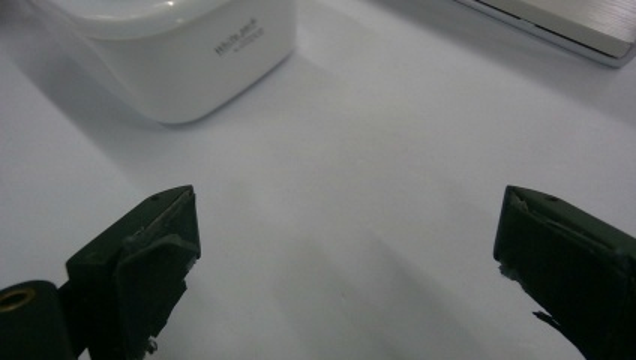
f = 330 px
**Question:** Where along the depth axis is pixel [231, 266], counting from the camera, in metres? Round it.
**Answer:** 0.13

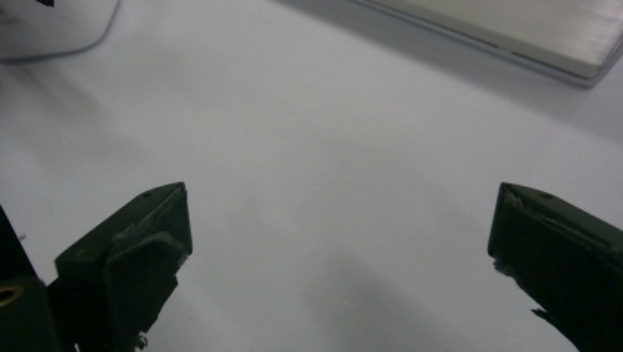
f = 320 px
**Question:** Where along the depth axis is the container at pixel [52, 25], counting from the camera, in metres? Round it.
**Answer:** 0.29

